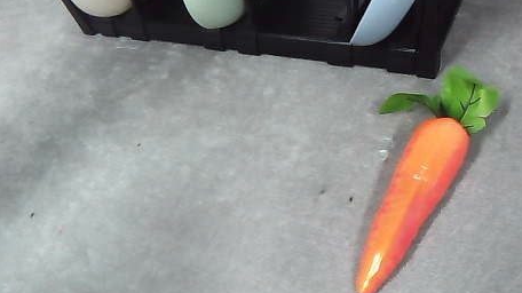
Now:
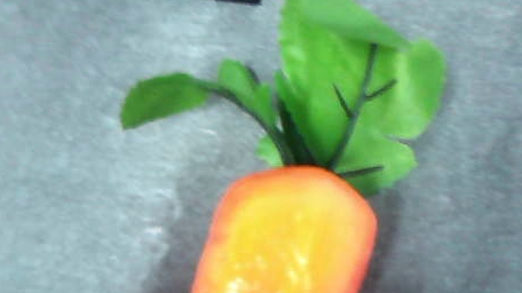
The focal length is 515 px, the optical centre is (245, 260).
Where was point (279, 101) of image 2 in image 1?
[440, 103]
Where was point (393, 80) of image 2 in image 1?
[479, 98]
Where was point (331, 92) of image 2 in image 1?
[458, 102]
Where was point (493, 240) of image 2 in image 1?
[515, 160]
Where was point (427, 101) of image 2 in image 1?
[491, 105]
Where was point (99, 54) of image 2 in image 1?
[367, 92]
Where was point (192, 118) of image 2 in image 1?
[402, 114]
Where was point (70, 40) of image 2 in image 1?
[356, 87]
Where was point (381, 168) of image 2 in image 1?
[473, 126]
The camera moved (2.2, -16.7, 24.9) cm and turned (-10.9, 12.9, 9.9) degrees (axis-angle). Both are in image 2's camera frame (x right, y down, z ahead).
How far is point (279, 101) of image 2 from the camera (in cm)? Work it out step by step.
Same point in image 1: (440, 103)
Lens distortion: small
Without the rotation = (440, 103) rotated by (10.9, -12.9, -9.9) degrees = (288, -23)
Shift in y = -23 - 101 = -124 px
Pixels from centre = -23 - 260 = -283 px
Depth = (focal length × move down - pixels from centre × move ahead) / shift = (515 × (-16.7) - (-283) × 24.9) / (-124) = (-8600.5 - (-7046.7)) / (-124) = -1553.8 / (-124) = 12.5 cm
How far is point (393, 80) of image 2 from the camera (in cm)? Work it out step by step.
Same point in image 1: (479, 98)
Lens distortion: small
Without the rotation = (479, 98) rotated by (10.9, -12.9, -9.9) degrees = (325, -32)
Shift in y = -32 - 80 = -112 px
Pixels from centre = -32 - 260 = -292 px
Depth = (focal length × move down - pixels from centre × move ahead) / shift = (515 × (-16.7) - (-292) × 24.9) / (-112) = (-8600.5 - (-7270.8)) / (-112) = -1329.7 / (-112) = 11.9 cm
